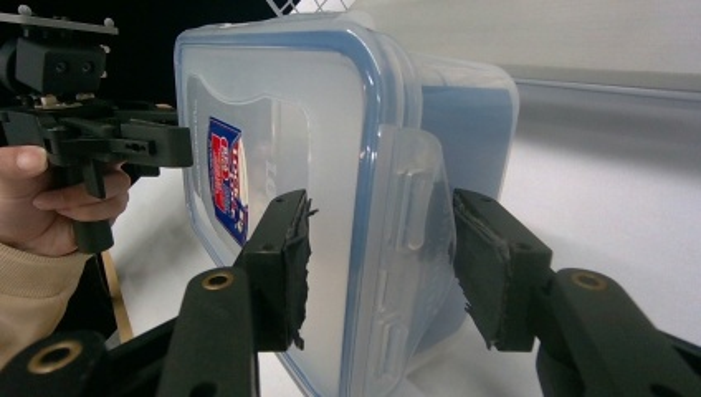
Depth to the point at 410,156, please. No need to be exact.
Approximately 8 centimetres
Need to know the nearer one: the point at 584,78 or the point at 43,298.
The point at 584,78
Is the point at 386,90 or is the point at 544,235 the farther one from the camera?
The point at 544,235
